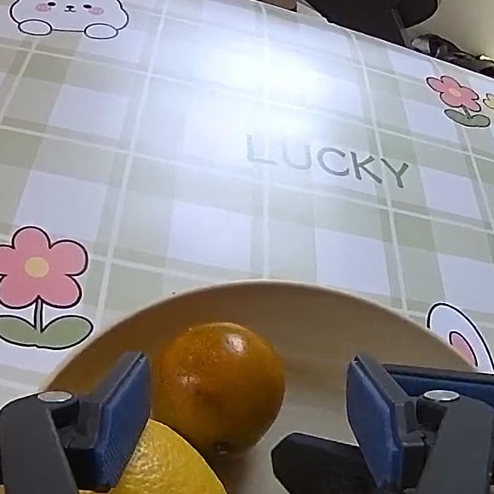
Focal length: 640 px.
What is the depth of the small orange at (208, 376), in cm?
20.0
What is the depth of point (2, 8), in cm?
33.4
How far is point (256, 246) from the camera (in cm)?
27.5
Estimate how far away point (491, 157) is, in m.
0.371
